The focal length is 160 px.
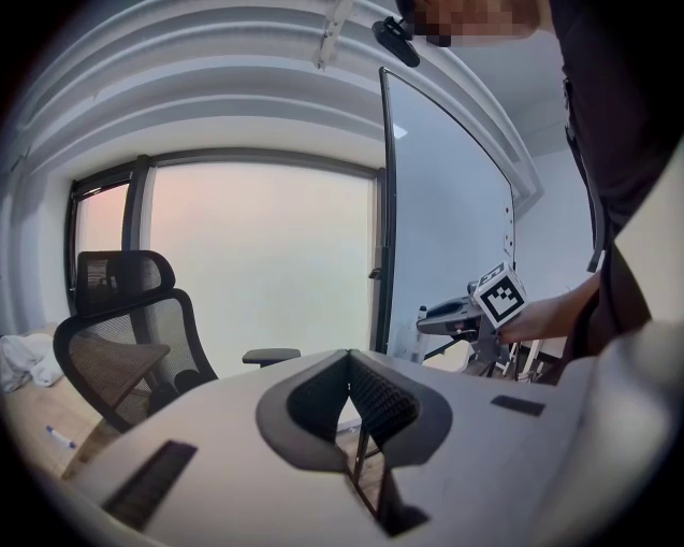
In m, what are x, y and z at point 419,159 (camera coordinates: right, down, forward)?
(0.200, -0.296, 0.345)

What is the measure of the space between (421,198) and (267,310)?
96.5 cm

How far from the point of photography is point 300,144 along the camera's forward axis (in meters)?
0.761

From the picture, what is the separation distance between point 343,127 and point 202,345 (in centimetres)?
150.9

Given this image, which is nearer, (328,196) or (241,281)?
(241,281)

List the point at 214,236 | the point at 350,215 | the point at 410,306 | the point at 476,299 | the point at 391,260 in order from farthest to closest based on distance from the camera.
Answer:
the point at 350,215, the point at 214,236, the point at 410,306, the point at 391,260, the point at 476,299

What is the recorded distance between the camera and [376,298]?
34.3cm

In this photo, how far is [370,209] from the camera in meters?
1.093

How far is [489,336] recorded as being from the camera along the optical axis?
0.203 m

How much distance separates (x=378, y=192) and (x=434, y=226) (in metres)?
0.797

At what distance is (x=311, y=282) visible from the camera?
1.011 metres

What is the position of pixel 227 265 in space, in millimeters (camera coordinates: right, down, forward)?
(-676, -43, 840)

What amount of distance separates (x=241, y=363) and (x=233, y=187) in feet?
3.684

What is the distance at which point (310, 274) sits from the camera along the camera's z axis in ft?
3.295

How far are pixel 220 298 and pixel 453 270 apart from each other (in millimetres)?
1155

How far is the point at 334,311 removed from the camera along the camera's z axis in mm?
1079

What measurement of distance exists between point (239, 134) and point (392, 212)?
3.048 ft

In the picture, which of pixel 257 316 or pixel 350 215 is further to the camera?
pixel 350 215

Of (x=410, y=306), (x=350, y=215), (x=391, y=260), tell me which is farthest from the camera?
(x=350, y=215)

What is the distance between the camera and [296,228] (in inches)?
37.44

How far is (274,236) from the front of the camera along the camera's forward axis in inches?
35.99

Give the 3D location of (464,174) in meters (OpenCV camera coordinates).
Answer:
(0.435, -0.352, 0.440)

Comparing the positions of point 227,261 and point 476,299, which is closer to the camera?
point 476,299
